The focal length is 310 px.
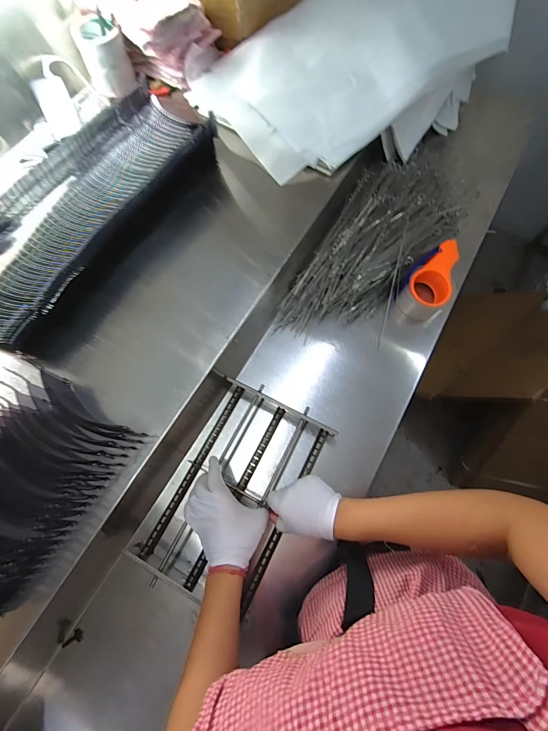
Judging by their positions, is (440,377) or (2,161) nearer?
(2,161)

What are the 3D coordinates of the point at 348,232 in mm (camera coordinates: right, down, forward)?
(150, -268, 631)

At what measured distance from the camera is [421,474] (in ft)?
4.246

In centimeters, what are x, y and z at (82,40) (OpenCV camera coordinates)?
(-37.8, -63.9, 61.7)

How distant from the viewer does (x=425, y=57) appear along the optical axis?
1.962 feet

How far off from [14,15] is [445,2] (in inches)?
33.19

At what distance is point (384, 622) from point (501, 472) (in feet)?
3.630

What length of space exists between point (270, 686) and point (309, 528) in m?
0.206

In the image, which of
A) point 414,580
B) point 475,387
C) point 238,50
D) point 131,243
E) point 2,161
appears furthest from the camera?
point 475,387

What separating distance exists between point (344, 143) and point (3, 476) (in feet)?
2.384

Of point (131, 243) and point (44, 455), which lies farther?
point (131, 243)

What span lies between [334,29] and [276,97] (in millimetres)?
214

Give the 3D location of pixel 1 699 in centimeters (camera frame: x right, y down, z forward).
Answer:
(-38.8, 47.5, 44.7)

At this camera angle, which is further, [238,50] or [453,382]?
[453,382]

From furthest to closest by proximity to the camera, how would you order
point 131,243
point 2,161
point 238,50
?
point 238,50 → point 2,161 → point 131,243

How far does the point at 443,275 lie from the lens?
1.957 feet

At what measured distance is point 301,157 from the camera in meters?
0.571

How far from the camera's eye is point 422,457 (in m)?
1.291

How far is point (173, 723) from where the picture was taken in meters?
0.315

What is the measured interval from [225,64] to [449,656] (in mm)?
971

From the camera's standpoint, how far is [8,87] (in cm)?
59.9

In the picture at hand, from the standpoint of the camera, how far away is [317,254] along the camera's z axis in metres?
0.632

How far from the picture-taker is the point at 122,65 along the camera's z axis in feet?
2.114
